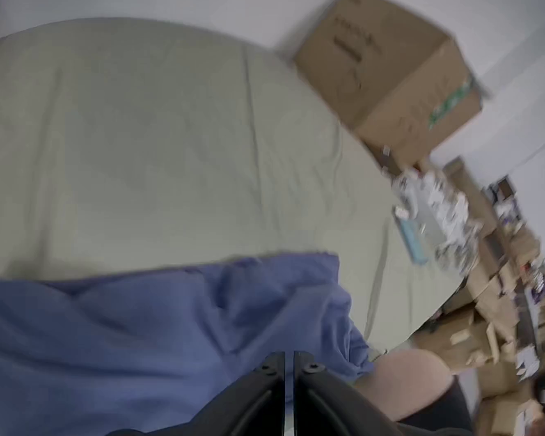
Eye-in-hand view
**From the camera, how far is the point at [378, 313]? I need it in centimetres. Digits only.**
33.4

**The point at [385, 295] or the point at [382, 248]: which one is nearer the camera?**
point at [385, 295]

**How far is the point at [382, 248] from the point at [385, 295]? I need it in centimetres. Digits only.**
10.8

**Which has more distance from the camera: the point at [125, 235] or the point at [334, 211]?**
point at [334, 211]

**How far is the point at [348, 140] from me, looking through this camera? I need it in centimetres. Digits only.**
67.6

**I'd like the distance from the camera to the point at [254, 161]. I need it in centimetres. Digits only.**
37.2

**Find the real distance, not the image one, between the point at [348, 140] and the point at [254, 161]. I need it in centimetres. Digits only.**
42.7

